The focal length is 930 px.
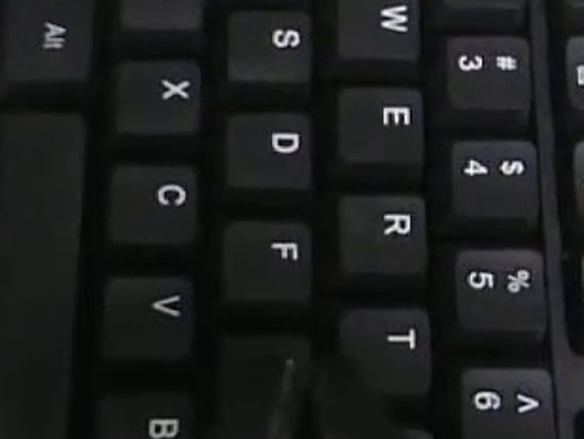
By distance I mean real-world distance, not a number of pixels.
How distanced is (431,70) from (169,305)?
0.060 meters

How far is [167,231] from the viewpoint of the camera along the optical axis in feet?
0.503

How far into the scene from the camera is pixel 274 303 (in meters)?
0.151

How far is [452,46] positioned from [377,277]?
0.139 feet

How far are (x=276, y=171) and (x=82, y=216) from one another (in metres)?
0.033

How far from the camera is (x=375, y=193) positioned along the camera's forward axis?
0.511ft

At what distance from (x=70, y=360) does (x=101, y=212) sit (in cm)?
2.5

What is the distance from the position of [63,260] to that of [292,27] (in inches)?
2.19

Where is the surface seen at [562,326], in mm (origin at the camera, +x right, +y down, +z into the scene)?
(44, 17, 152)

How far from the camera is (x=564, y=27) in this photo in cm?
16.3

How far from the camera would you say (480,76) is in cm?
16.0

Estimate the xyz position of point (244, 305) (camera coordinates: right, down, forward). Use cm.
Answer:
(-0.8, 1.4, 15.0)

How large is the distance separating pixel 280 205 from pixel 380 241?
0.059ft

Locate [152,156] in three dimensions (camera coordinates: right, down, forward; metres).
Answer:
(-0.024, -0.011, 0.159)

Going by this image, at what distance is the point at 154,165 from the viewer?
15.6cm

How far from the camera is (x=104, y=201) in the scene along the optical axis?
0.155 m

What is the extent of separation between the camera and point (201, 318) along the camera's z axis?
0.151m

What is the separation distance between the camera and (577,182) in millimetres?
155
